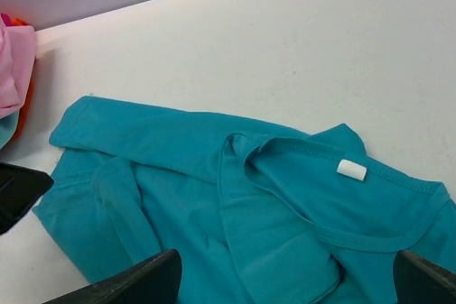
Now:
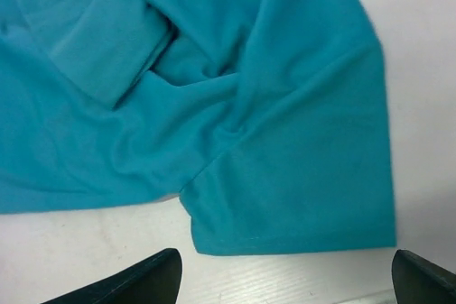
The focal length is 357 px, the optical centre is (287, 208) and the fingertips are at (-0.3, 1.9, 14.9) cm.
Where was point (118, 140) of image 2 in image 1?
out of view
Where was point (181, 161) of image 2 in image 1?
out of view
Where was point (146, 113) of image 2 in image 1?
out of view
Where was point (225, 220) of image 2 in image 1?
out of view
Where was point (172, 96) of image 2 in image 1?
out of view
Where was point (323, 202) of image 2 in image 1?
out of view
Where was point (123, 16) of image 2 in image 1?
[310, 260]
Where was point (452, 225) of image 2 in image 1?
out of view
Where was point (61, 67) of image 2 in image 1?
[247, 285]
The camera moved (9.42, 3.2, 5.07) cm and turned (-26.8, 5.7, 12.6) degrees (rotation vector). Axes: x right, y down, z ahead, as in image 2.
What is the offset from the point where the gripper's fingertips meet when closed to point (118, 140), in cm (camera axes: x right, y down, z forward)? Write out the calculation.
Same point in image 1: out of view, so can't triangulate
Estimated depth ≈ 26.2 cm
Right of the camera = (x − centre x) × depth / focal length = (118 − 287) × 26.2 / 357 = -12.4 cm
Down from the camera = (y − centre y) × depth / focal length = (140 − 208) × 26.2 / 357 = -5.0 cm
From the fingertips = (right, down, depth) − fingertips = (-12.4, -5.0, 26.2) − (-0.3, 1.9, 14.9) = (-12.1, -6.9, 11.3) cm
Between the fingers? no
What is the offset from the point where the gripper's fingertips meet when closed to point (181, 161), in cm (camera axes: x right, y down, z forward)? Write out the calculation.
Same point in image 1: out of view, so can't triangulate
Estimated depth ≈ 25.8 cm
Right of the camera = (x − centre x) × depth / focal length = (181 − 287) × 25.8 / 357 = -7.7 cm
Down from the camera = (y − centre y) × depth / focal length = (161 − 208) × 25.8 / 357 = -3.4 cm
From the fingertips = (right, down, depth) − fingertips = (-7.7, -3.4, 25.8) − (-0.3, 1.9, 14.9) = (-7.4, -5.3, 10.9) cm
Between the fingers? no
